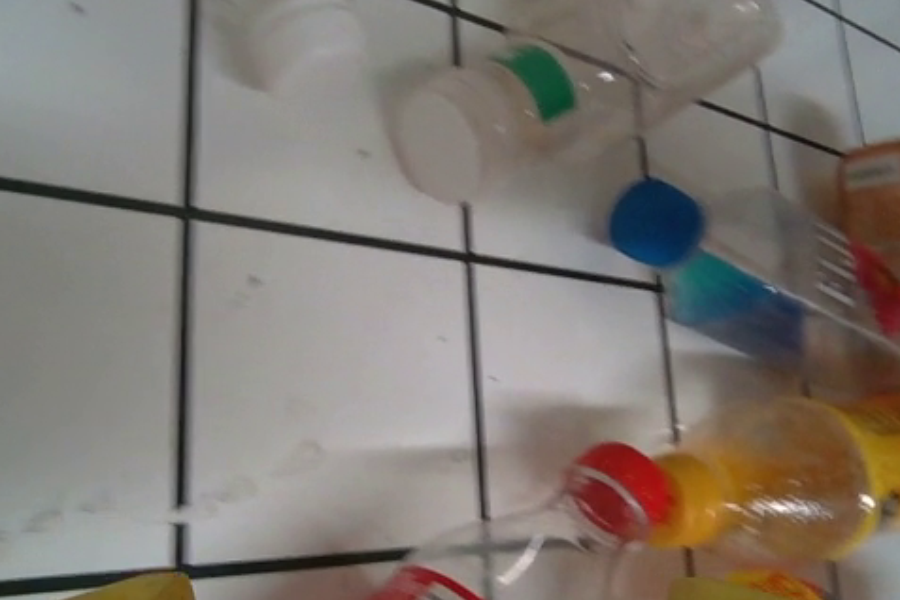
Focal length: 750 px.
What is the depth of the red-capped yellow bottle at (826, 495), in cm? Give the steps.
Physical span ≈ 5.5 cm
Edges: (817, 402), (833, 554)
Span in the image = √((833 − 817)² + (554 − 402)²) = 153 px
Distance = focal length × physical span / span in the image = 750 × 5.5 / 153 = 27.0 cm
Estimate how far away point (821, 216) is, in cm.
40.4
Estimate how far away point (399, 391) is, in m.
0.241
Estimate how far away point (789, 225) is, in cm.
28.7
